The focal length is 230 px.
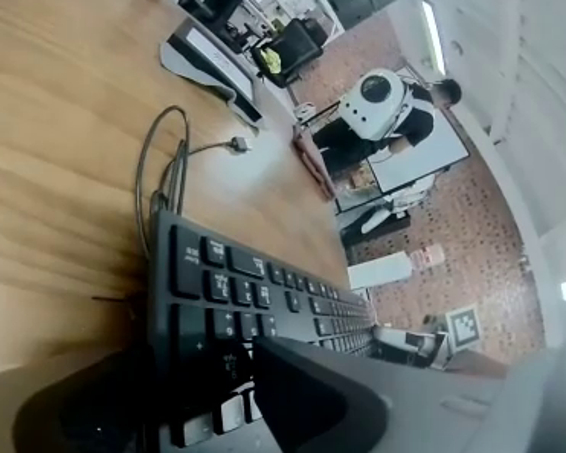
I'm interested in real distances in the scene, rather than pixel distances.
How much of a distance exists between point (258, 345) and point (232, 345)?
15 mm

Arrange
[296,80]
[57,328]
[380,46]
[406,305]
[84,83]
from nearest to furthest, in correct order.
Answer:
1. [57,328]
2. [84,83]
3. [296,80]
4. [406,305]
5. [380,46]

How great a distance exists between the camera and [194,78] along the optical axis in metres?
0.210

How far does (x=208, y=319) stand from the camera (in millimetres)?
93

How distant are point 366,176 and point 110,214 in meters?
3.286

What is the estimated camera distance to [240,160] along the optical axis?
232 mm

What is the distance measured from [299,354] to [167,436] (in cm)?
6.0

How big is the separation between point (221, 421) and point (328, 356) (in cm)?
5.5

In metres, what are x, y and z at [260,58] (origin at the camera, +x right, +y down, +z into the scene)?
(-0.132, -1.699, 2.073)

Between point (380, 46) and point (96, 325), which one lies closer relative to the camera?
point (96, 325)

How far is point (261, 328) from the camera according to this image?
4.37 inches

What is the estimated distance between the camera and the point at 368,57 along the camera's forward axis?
148.79 inches

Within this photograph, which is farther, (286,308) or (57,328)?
(286,308)

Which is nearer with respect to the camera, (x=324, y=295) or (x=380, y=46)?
(x=324, y=295)

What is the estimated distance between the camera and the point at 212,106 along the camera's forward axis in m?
0.228

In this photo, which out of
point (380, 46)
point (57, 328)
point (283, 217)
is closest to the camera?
point (57, 328)

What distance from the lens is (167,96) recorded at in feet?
0.543

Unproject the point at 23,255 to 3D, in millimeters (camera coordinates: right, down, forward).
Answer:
(-97, 11, 51)

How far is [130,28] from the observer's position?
15.4 centimetres

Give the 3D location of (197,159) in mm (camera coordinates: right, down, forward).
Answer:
(-66, -55, 171)

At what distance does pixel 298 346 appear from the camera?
84 millimetres

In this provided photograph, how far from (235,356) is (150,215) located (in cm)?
8.9

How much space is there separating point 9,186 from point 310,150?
1.514 ft
